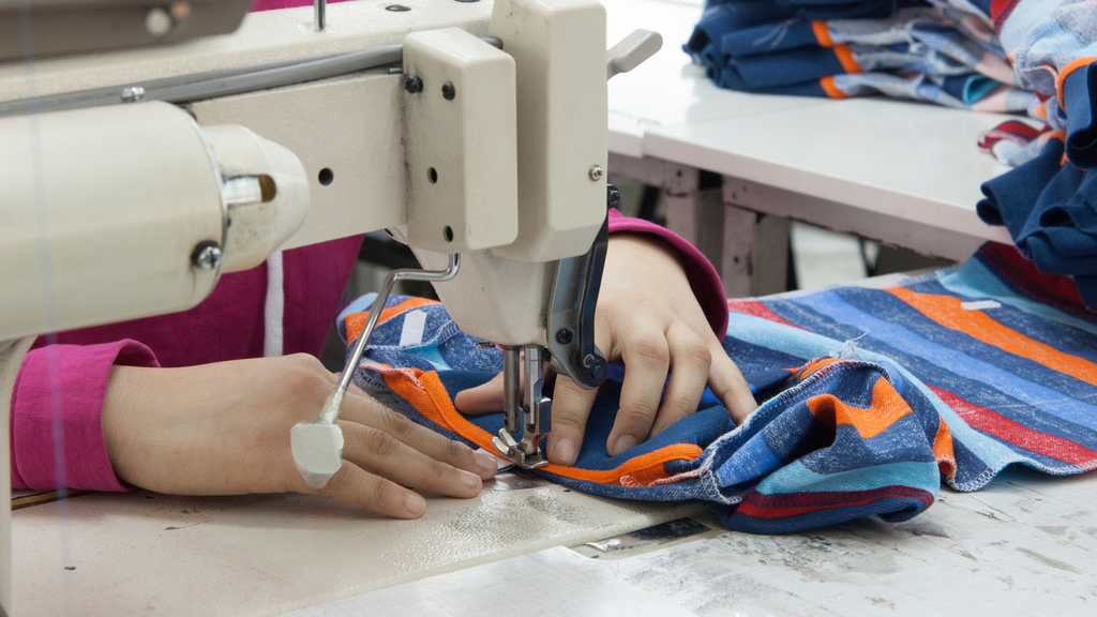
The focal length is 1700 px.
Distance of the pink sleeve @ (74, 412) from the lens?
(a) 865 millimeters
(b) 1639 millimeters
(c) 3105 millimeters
(a)
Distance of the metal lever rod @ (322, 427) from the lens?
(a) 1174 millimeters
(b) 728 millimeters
(b)
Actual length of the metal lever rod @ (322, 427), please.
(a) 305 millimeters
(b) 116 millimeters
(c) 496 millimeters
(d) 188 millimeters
(b)
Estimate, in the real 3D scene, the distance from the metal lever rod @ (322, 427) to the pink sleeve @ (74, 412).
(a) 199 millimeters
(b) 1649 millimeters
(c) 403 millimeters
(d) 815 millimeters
(a)
